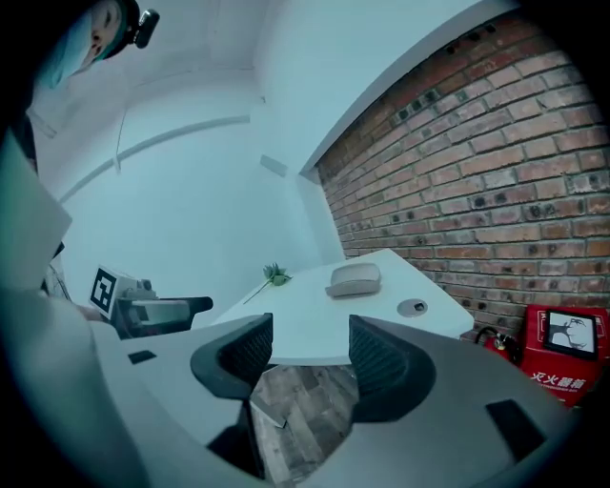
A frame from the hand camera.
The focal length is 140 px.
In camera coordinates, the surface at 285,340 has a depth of 30.7 centimetres.
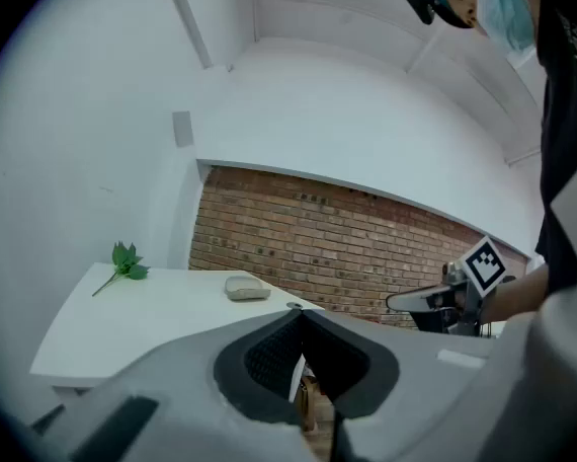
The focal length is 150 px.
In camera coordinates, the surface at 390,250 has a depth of 97.6 centimetres.
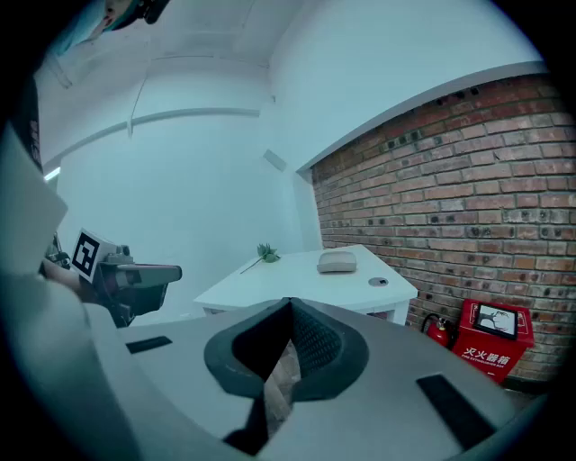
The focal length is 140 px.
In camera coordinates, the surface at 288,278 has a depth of 57.8 centimetres.
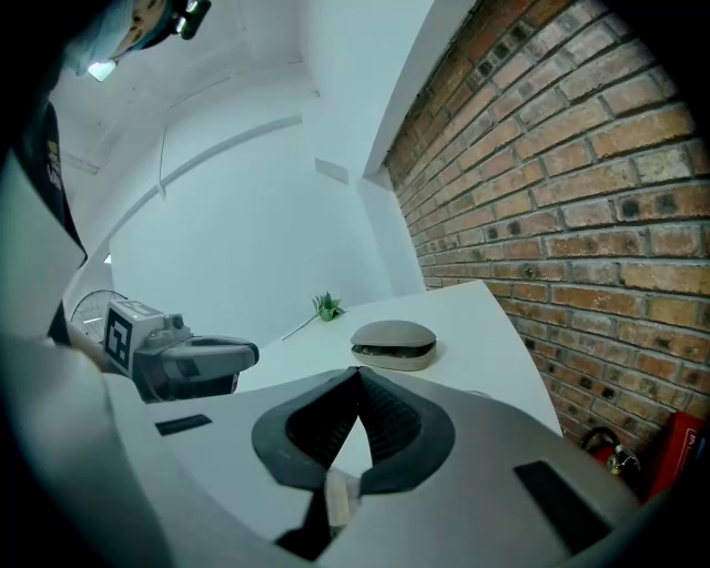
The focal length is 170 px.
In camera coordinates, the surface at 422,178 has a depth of 62.1 centimetres.
